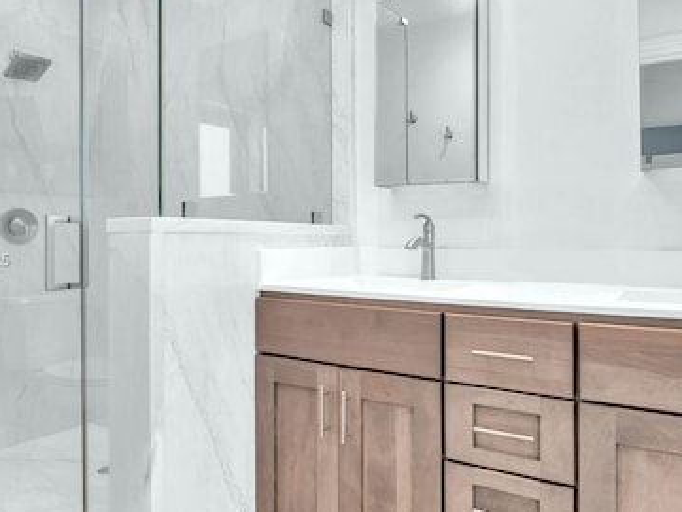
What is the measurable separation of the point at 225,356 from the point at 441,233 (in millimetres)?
839

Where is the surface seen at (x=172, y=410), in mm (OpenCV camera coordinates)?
(-412, 383, 1443)

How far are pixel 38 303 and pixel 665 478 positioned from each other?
1.94 meters

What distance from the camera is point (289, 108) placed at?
2.10 metres

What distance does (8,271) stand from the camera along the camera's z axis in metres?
2.11

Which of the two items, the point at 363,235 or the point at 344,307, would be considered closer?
the point at 344,307

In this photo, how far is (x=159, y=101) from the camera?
166 cm

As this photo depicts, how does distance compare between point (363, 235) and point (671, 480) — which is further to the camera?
point (363, 235)

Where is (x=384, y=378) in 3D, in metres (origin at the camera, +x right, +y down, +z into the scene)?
(0.11, 0.31, 1.44)

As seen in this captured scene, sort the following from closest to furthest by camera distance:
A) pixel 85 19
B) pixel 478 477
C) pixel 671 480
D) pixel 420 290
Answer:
pixel 671 480 → pixel 478 477 → pixel 420 290 → pixel 85 19

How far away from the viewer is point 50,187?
1.95 metres

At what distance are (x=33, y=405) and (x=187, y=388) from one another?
0.90 meters

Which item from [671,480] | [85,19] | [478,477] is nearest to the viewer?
[671,480]

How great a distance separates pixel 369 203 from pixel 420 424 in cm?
96

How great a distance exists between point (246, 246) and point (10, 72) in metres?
1.14

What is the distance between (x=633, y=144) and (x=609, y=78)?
0.69 ft

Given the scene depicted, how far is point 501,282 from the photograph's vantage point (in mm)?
1827

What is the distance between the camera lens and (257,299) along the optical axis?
5.53 feet

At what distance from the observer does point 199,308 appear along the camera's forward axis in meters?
1.51

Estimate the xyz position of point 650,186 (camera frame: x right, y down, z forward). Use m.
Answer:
(0.89, -0.20, 1.60)

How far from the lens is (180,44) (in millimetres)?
1783

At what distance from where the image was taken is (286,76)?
210cm

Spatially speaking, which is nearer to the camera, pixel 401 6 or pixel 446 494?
pixel 446 494
